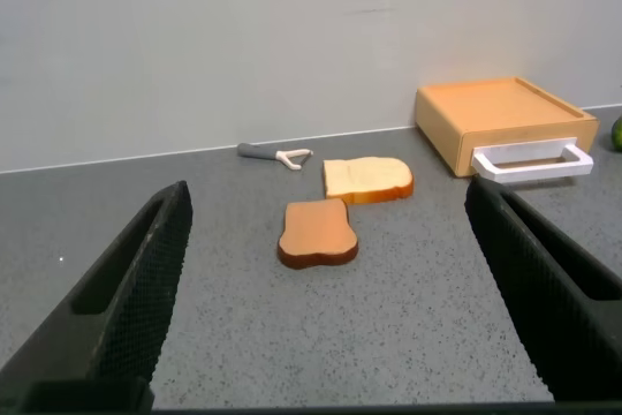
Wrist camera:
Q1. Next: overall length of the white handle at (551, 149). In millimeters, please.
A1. 153 mm

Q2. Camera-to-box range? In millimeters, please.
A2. 587 mm

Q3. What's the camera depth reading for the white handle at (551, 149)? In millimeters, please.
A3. 536 mm

